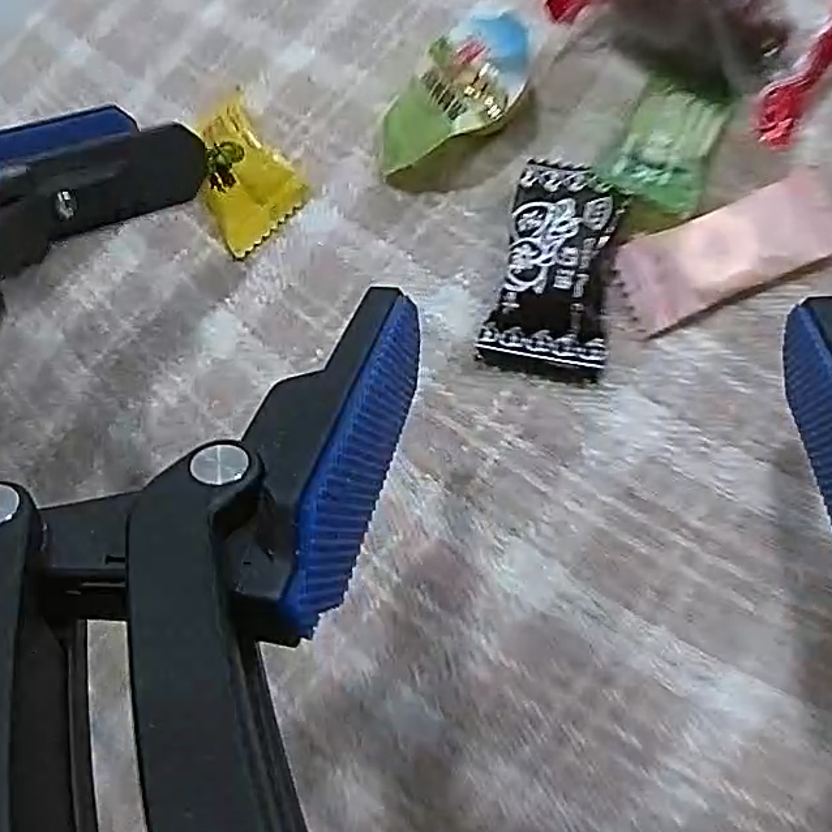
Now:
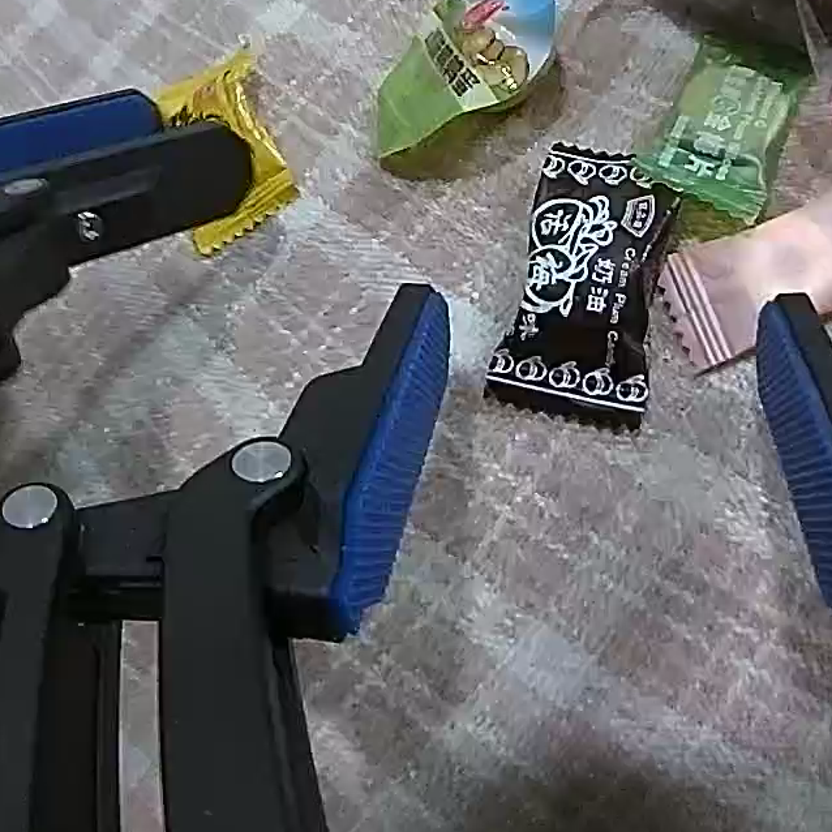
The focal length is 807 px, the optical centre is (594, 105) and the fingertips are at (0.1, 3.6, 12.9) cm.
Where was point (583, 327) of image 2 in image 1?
[553, 302]
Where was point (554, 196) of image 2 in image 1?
[529, 200]
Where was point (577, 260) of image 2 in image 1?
[547, 248]
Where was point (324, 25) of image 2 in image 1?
[334, 65]
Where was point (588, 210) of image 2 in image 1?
[557, 210]
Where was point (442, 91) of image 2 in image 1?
[437, 118]
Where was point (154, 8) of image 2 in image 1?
[182, 50]
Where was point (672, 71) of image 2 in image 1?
[625, 98]
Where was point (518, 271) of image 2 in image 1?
[500, 261]
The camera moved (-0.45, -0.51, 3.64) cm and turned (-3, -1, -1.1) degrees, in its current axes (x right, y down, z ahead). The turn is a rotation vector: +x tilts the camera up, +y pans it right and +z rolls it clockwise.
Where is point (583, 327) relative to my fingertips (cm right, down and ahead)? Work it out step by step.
Match in image 1: (553, 302)
Lens distortion: small
Without the rotation = (553, 302) rotated by (3, 1, 1.1) degrees = (564, 257)
Parallax in y = 257 − 327 = -70 px
Pixels from centre = 257 − 105 = 152 px
Depth = (focal length × move down − pixels from centre × move ahead) ÷ parallax = (807 × (-0.51) − 152 × 3.64) ÷ (-70) = (-411.57 − 553.28) ÷ (-70) = -964.85 ÷ (-70) = 13.8 cm
Right of the camera = (x − centre x) × depth ÷ focal length = (583 − 594) × 13.8 ÷ 807 = -0.2 cm
Down from the camera = (y − centre y) × depth ÷ focal length = (327 − 105) × 13.8 ÷ 807 = 3.8 cm
Offset = (right, down, depth) − fingertips = (-0.2, 3.8, 13.8) − (0.1, 3.6, 12.9) = (-0.3, 0.2, 0.9) cm
Between the fingers? maybe
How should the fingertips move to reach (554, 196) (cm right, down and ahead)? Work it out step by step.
Match in image 1: (529, 200)
Lens distortion: small
Without the rotation = (529, 200) rotated by (3, 1, 1.1) degrees = (542, 156)
Parallax in y = 156 − 196 = -40 px
Pixels from centre = 156 − 105 = 51 px
Depth = (focal length × move down − pixels from centre × move ahead) ÷ parallax = (807 × (-0.51) − 51 × 3.64) ÷ (-40) = (-411.57 − 185.64) ÷ (-40) = -597.21 ÷ (-40) = 14.9 cm
Right of the camera = (x − centre x) × depth ÷ focal length = (554 − 594) × 14.9 ÷ 807 = -0.7 cm
Down from the camera = (y − centre y) × depth ÷ focal length = (196 − 105) × 14.9 ÷ 807 = 1.7 cm
Offset = (right, down, depth) − fingertips = (-0.7, 1.7, 14.9) − (0.1, 3.6, 12.9) = (-0.8, -1.9, 2.0) cm
Between the fingers? no
